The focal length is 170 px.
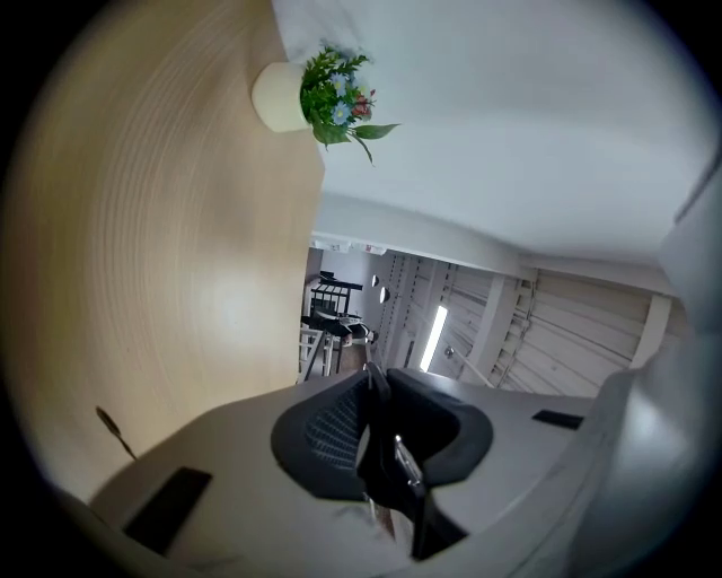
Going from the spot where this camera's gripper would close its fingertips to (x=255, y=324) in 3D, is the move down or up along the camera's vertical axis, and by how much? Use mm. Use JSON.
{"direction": "down", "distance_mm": 44}

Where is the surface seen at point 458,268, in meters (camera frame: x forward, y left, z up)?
(3.273, -1.713, 0.315)

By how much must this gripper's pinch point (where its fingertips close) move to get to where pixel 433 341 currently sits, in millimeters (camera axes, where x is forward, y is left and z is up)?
(2556, -972, -916)

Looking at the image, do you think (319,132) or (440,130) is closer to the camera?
(319,132)

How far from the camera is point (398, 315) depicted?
16.192 ft

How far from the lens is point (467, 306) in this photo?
2.804 metres

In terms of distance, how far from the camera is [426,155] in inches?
18.04

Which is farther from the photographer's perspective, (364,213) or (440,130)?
(364,213)

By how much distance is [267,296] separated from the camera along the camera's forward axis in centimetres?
39.7

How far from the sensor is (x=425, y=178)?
0.625m

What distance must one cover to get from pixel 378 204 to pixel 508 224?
2.799 ft

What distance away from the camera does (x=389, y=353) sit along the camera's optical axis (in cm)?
500.1

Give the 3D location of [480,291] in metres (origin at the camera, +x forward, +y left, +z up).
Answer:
(2.554, -1.738, -0.139)

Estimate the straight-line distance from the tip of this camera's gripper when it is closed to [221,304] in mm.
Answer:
289

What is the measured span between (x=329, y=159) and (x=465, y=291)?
120.48 inches

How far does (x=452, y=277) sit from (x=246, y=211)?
3694 millimetres

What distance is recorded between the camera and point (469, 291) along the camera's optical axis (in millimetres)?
2813

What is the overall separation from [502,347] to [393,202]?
89.32 inches

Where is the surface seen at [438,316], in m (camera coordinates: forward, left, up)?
(2.643, -1.030, -0.541)

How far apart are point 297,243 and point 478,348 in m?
2.316

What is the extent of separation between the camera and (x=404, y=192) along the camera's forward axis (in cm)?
82.3

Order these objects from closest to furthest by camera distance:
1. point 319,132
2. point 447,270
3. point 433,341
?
1. point 319,132
2. point 433,341
3. point 447,270

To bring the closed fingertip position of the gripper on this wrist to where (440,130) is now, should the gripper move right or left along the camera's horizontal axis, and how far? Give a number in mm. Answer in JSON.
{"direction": "right", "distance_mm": 160}

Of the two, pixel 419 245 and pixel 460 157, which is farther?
pixel 419 245

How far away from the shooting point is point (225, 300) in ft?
0.768

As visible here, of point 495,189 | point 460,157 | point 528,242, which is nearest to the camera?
point 460,157

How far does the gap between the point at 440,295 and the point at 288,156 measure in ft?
12.872
